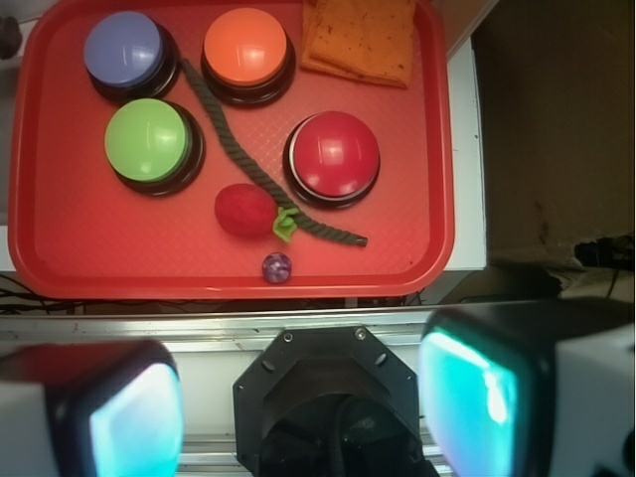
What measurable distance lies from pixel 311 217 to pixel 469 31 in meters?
0.21

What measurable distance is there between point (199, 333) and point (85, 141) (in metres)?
0.21

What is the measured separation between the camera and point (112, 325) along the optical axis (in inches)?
11.06

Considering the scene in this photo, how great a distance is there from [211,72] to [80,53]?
147 mm

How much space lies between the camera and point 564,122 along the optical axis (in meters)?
0.29

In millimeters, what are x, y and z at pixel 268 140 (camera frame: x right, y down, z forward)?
(-31, -95, 301)

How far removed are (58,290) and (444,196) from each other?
35.6 centimetres

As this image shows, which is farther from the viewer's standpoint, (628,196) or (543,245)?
(543,245)

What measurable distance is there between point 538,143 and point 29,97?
19.57 inches

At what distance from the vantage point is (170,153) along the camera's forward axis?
0.876 feet

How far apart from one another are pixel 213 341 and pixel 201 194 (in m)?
0.13

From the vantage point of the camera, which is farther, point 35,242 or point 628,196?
point 35,242

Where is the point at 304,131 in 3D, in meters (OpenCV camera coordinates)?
(0.002, -0.094, 0.273)

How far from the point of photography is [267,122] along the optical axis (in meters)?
0.30

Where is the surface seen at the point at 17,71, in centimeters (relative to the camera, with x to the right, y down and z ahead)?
(-28.9, -17.5, 29.6)

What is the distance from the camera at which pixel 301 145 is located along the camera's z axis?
0.28 meters

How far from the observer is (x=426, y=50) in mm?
303

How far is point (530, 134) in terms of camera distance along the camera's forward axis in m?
0.31

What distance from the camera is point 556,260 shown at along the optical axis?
0.991 feet

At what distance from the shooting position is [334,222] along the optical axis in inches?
11.81
